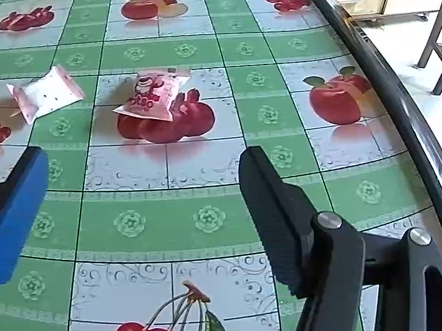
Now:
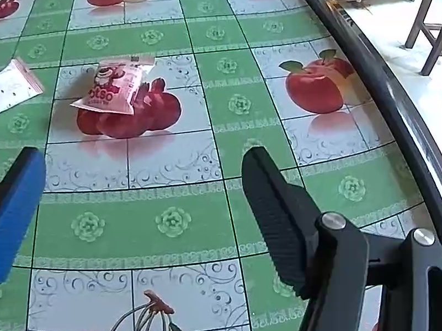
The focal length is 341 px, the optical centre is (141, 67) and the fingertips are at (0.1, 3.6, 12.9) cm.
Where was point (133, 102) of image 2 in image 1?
[171, 109]
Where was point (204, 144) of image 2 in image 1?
[236, 149]
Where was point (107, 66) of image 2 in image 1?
[146, 76]
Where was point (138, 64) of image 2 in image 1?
[175, 75]
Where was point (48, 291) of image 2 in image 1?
[91, 283]
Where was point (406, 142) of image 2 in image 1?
[418, 152]
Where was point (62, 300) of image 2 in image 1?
[104, 291]
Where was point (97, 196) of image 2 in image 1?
[138, 195]
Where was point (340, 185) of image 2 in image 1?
[358, 188]
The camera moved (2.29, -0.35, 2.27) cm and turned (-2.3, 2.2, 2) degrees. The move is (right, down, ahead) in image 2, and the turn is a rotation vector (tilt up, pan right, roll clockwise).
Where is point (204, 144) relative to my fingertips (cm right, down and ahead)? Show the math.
Match in image 1: (236, 149)
Lens distortion: too large to triangulate
Estimated depth: about 25.3 cm
Right of the camera: about 4.8 cm
Down from the camera: about 5.9 cm
From the fingertips = (right, down, depth) - fingertips = (4.8, 5.9, 25.3) - (0.1, 3.6, 12.9) = (4.7, 2.3, 12.4) cm
Would the fingertips close on that exact spot? no
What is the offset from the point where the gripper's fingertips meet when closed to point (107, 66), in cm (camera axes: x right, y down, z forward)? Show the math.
Match in image 1: (146, 76)
Lens distortion: small
Corrected for the turn = (146, 76) rotated by (2.3, -2.2, -2) degrees = (133, 62)
Parallax in x = 133 - 107 = 26 px
Pixels from centre = 133 - 141 = -8 px
Depth = (focal length * move right - pixels from centre * move ahead) / parallax = (341 * 2.29 - (-8) * 2.27) / 26 = (780.89 - (-18.16)) / 26 = 799.05 / 26 = 30.7 cm
Right of the camera = (x - centre x) * depth / focal length = (107 - 141) * 30.7 / 341 = -3.1 cm
Down from the camera = (y - centre y) * depth / focal length = (66 - 67) * 30.7 / 341 = -0.1 cm
From the fingertips = (right, down, depth) - fingertips = (-3.1, -0.1, 30.7) - (0.1, 3.6, 12.9) = (-3.2, -3.7, 17.8) cm
Would the fingertips close on that exact spot? no
